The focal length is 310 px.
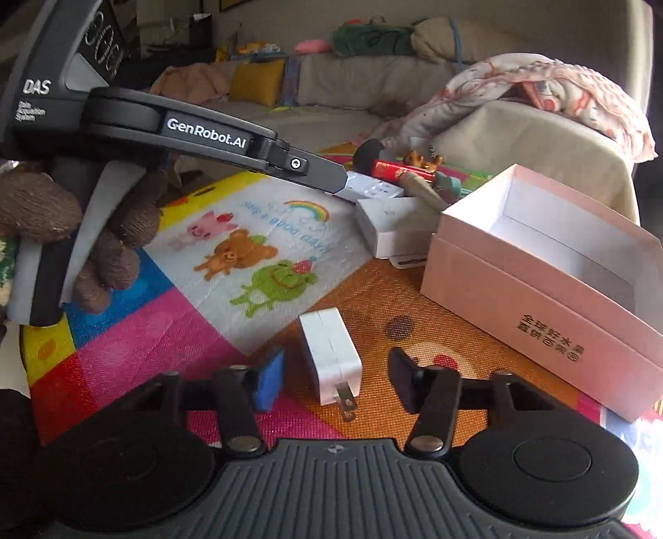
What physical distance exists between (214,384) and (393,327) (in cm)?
13.8

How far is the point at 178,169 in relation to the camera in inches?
44.30

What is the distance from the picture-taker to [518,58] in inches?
15.29

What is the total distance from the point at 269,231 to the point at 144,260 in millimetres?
123

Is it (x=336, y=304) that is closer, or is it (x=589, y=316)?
(x=589, y=316)

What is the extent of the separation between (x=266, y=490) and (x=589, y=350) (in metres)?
0.19

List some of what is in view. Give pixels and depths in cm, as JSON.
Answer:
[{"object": "white plug charger", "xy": [330, 357], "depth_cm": 14.1}, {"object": "open pink box", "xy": [535, 307], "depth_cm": 15.4}]

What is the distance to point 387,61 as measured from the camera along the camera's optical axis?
0.98 meters

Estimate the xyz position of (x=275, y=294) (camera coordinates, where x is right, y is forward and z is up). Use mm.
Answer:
(-43, 221, -11)

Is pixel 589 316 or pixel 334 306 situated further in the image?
pixel 334 306

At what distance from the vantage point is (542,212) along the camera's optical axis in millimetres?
282

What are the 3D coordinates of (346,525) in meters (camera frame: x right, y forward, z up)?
(0.002, 0.036, -0.038)

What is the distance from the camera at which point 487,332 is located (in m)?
0.19

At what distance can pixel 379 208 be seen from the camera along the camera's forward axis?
0.27 meters

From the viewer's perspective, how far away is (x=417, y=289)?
0.741 ft

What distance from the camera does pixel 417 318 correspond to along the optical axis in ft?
0.67

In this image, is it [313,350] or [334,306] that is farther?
[334,306]

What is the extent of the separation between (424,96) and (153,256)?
42.92 inches
